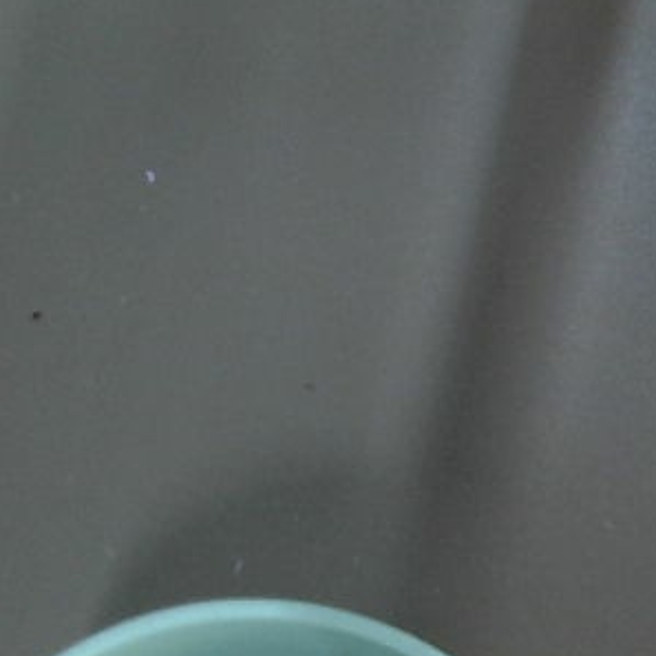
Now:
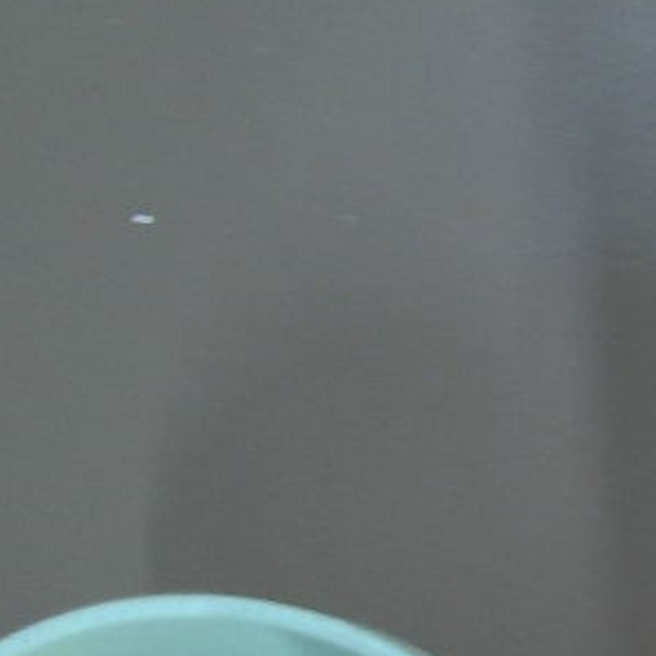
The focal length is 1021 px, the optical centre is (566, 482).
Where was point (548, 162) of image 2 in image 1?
out of view
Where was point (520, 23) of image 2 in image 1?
out of view
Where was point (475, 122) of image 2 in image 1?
out of view
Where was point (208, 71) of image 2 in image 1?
out of view
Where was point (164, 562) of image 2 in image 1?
out of view
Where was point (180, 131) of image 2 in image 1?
out of view
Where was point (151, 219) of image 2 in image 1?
out of view
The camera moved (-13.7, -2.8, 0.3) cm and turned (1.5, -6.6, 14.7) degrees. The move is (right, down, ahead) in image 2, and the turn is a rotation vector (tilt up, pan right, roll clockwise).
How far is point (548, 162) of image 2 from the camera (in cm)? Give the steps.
Match in image 1: out of view, so can't triangulate
Estimated depth ≈ 27.3 cm
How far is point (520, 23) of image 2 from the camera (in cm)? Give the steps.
Match in image 1: out of view, so can't triangulate
Estimated depth ≈ 27.6 cm
